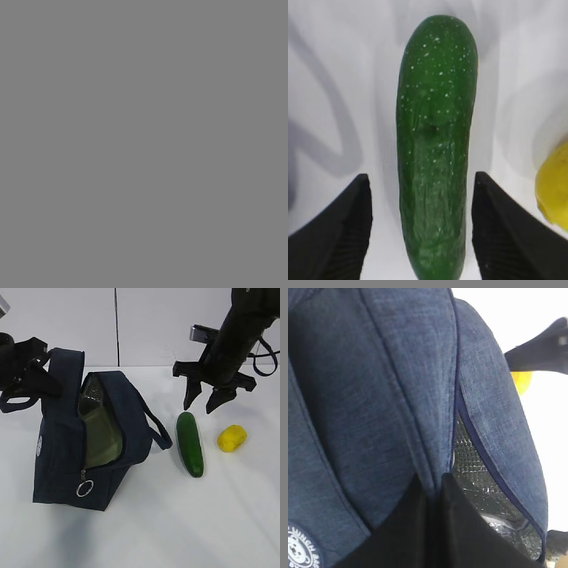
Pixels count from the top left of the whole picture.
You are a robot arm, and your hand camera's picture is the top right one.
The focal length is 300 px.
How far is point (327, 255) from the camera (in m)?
0.068
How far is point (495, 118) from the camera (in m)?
0.204
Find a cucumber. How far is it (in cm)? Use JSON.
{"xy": [435, 147], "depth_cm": 17.5}
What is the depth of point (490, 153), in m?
0.211
